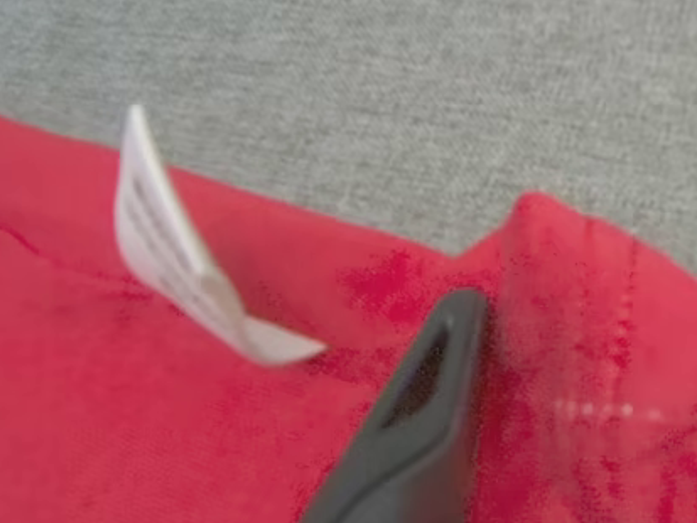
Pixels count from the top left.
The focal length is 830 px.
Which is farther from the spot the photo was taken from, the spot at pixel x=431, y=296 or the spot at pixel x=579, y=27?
the spot at pixel x=579, y=27
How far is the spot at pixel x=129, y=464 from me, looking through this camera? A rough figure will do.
about 4 in
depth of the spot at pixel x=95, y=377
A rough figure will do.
about 5 in
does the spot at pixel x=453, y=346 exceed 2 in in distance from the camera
yes
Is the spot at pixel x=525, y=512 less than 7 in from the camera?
yes
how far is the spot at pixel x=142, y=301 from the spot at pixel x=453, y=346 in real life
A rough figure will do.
about 2 in
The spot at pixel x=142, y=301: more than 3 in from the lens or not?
yes
